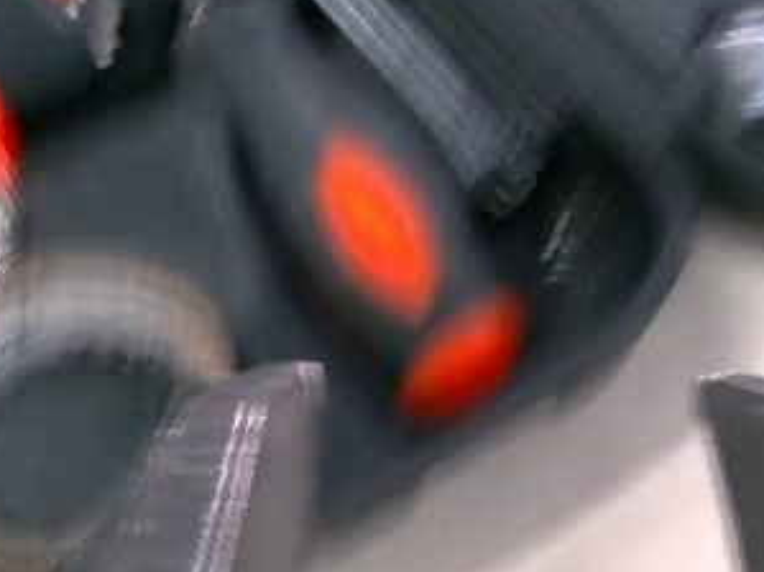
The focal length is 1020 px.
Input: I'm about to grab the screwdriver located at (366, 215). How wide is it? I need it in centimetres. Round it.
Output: 3 centimetres
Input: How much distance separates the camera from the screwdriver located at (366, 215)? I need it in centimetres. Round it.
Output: 18 centimetres
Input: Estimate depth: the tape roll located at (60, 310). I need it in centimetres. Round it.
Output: 17 centimetres
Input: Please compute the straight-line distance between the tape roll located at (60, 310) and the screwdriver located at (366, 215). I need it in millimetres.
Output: 55 millimetres
